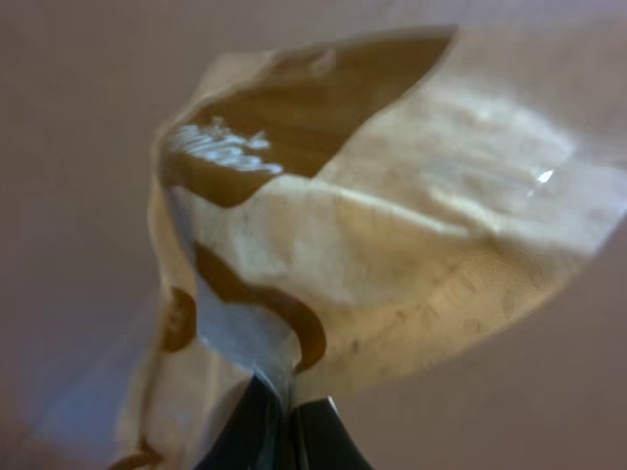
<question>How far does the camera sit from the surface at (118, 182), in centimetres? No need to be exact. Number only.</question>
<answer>31</answer>
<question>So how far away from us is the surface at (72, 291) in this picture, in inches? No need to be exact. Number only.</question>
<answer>13</answer>
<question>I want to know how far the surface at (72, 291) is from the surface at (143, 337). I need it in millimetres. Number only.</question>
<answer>65</answer>
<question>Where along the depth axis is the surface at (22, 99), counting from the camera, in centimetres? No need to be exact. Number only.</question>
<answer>29</answer>
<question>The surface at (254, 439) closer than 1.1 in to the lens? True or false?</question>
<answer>false</answer>
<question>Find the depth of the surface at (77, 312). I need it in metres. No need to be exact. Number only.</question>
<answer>0.32</answer>
